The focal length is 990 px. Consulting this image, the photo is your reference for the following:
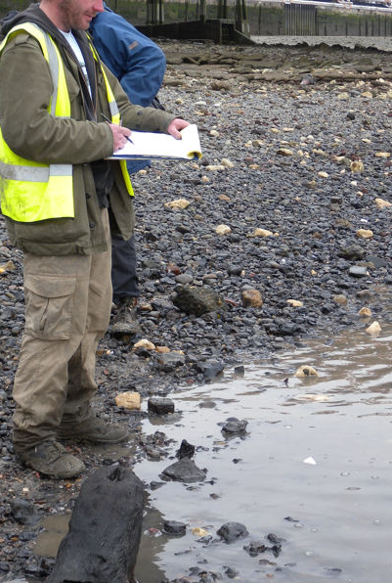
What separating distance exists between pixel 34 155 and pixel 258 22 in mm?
69356

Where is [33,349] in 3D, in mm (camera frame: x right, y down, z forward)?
(-622, 223, 3777)

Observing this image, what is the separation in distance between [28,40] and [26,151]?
1.24 ft

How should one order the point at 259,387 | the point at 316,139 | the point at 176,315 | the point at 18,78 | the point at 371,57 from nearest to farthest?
the point at 18,78
the point at 259,387
the point at 176,315
the point at 316,139
the point at 371,57

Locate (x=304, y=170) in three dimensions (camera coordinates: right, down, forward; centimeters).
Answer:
(109, -121, 994)

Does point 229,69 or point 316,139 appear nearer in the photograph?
point 316,139

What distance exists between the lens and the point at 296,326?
5.99 metres

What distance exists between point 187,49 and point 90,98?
25.3 meters

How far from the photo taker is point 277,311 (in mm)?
6258

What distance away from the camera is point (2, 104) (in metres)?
3.46

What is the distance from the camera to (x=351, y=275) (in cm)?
717

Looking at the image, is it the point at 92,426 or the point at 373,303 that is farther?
the point at 373,303

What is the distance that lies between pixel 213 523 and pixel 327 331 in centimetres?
272

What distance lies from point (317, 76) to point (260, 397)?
1372cm

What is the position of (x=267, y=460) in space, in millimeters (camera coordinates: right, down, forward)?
(294, 695, 4061)

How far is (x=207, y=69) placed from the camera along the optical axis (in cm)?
1936

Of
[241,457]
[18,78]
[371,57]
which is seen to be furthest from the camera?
[371,57]

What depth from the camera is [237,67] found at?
20.0 m

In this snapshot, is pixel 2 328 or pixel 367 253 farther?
pixel 367 253

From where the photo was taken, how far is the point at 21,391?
383 centimetres

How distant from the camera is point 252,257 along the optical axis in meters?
7.19

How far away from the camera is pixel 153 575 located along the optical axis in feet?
10.3

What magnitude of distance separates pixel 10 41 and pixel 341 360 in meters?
2.76
